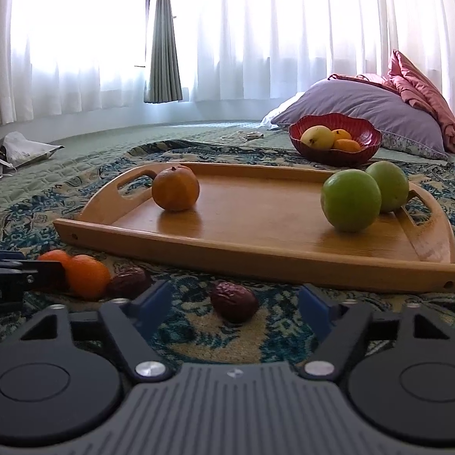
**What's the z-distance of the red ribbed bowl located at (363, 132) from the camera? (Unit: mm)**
Roughly 627 millimetres.

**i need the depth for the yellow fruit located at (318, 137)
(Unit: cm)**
Roughly 57.6 centimetres.

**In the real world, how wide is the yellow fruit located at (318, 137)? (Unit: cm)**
Roughly 6.7 centimetres.

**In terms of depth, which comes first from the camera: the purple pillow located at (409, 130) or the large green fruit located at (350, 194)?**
The large green fruit.

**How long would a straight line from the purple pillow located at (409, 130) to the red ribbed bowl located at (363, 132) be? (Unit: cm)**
Roughly 32.2 centimetres.

